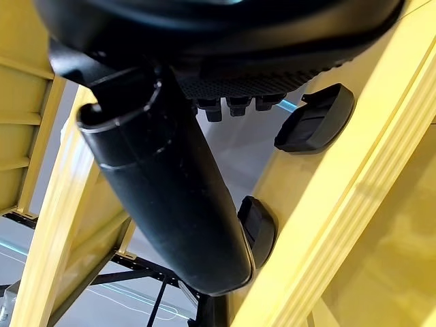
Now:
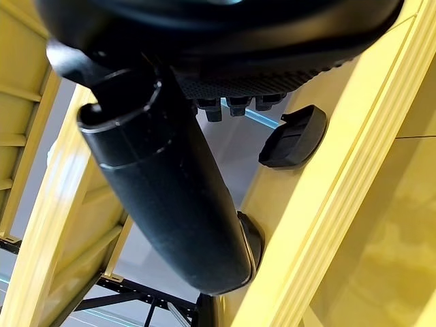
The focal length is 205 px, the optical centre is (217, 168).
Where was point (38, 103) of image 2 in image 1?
[51, 81]
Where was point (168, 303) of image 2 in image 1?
[179, 281]
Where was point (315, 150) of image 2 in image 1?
[339, 134]
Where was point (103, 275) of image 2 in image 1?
[117, 252]
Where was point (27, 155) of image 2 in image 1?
[42, 134]
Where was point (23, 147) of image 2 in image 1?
[38, 126]
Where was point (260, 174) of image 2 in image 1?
[275, 159]
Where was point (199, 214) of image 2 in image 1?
moved
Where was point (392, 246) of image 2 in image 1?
[411, 237]
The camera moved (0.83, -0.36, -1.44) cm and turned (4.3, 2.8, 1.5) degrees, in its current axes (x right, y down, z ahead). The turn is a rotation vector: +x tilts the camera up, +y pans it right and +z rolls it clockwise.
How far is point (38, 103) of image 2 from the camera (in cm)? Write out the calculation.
In image 1: (51, 81)
Lens distortion: small
With the camera's turn undone = (51, 81) rotated by (-4.3, -2.8, -1.5) degrees = (37, 100)
Disparity in y = 100 − 103 = -3 px, too small to triangulate
Depth by eye ≈ 68.5 cm
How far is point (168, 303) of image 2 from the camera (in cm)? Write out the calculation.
In image 1: (179, 281)
Lens distortion: small
With the camera's turn undone = (179, 281) rotated by (-4.3, -2.8, -1.5) degrees = (170, 304)
Disparity in x = 170 − 168 = 2 px, too small to triangulate
Depth by eye ≈ 79.7 cm
